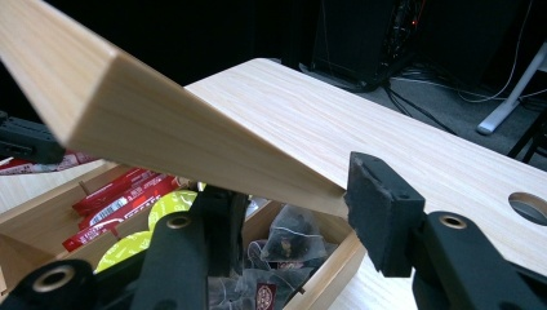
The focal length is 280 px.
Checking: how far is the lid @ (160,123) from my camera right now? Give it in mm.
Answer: 46mm.
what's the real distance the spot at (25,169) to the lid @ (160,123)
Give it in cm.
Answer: 23cm.
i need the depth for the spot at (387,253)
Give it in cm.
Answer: 8cm.
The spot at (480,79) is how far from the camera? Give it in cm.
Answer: 150cm.
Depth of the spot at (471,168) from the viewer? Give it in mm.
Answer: 383mm.
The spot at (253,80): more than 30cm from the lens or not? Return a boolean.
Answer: True
